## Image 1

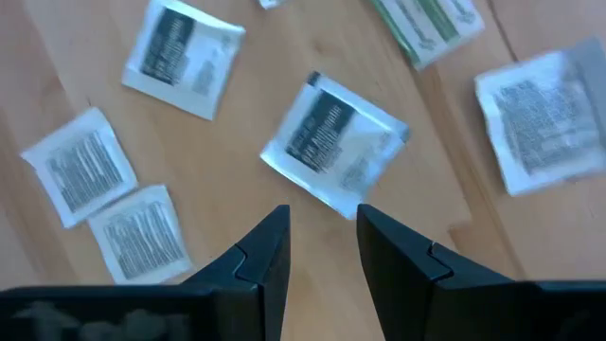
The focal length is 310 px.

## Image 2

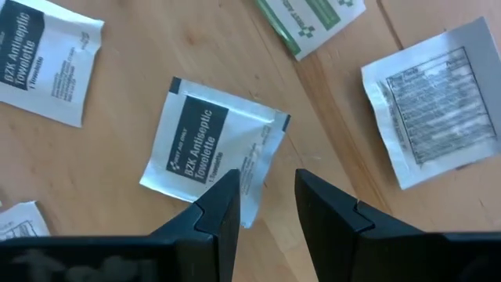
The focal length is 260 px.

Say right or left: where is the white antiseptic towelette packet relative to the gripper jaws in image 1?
left
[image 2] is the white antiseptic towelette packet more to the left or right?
right
